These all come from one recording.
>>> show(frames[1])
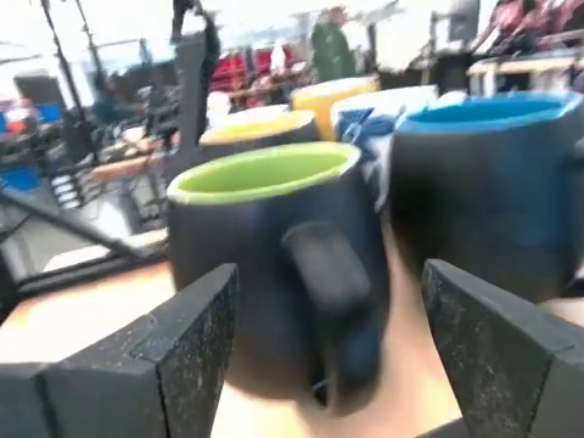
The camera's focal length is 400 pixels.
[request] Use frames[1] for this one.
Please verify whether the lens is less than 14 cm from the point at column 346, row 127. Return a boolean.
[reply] False
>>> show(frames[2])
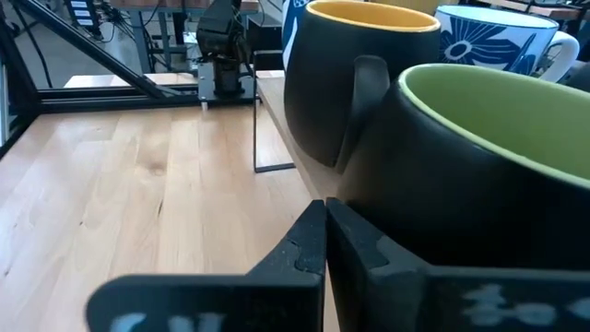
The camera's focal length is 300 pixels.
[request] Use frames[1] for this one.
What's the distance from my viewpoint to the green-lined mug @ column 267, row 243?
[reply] Approx. 13.4 cm
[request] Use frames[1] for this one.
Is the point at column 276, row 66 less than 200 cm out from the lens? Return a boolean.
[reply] False
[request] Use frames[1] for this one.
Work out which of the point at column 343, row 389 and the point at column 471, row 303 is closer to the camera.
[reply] The point at column 471, row 303
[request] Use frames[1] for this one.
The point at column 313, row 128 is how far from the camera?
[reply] Approx. 27.5 cm
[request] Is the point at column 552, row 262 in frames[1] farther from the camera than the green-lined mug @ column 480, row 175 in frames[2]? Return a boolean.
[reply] True
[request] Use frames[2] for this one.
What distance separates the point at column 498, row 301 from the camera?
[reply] Approx. 3.5 cm
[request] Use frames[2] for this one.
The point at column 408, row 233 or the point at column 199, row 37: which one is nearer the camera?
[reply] The point at column 408, row 233
